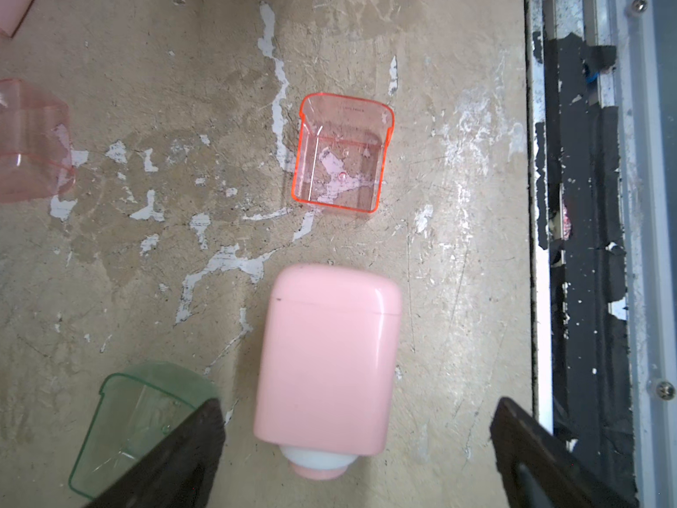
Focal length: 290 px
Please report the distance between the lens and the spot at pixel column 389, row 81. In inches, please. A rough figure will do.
8 in
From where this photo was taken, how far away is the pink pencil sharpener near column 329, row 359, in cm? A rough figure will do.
11 cm
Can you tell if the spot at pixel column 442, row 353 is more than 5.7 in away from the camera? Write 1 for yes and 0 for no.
1
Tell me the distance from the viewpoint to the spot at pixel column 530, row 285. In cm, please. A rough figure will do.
18 cm
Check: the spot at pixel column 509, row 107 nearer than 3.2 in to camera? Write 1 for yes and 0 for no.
0
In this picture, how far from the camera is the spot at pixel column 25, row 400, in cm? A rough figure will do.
20 cm
